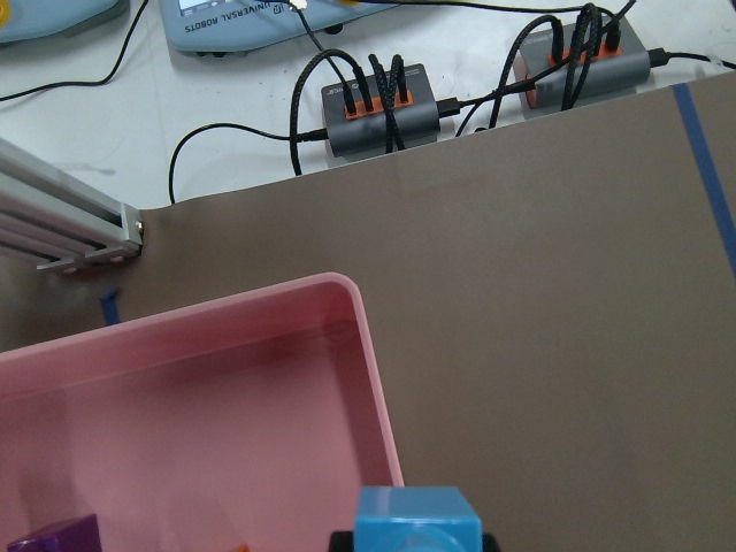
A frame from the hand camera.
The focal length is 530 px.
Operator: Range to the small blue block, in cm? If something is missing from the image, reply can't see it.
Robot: 12.7
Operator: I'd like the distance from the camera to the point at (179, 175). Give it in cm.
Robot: 49.0
